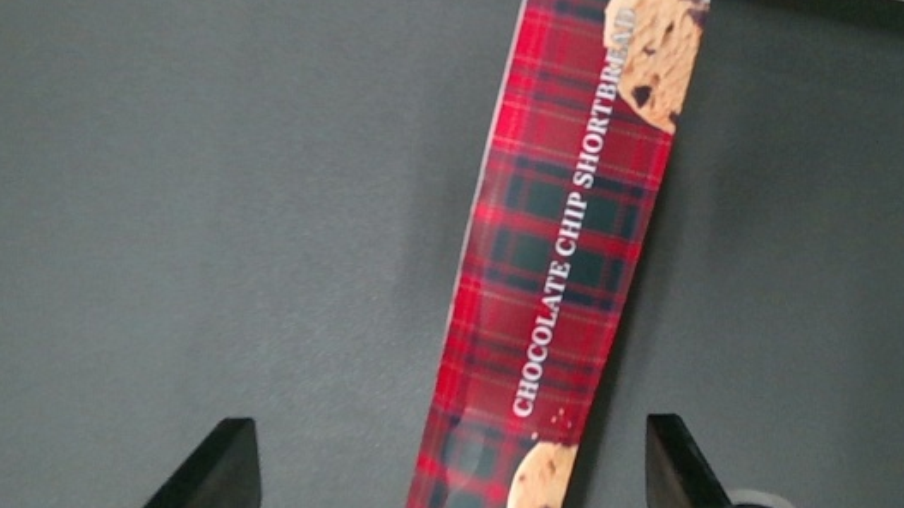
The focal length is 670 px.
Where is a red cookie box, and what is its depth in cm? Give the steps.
Pixel: (565, 299)
Edge pixels: (457, 278), (619, 319)
Apparent size = sqrt((619 - 457)^2 + (319 - 278)^2) = 167 px
Real size ≈ 3.9 cm
Depth = focal length * real size / apparent size = 670 * 3.9 / 167 = 15.6 cm
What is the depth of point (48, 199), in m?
0.248
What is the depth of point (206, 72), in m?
0.240
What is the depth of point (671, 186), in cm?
23.2
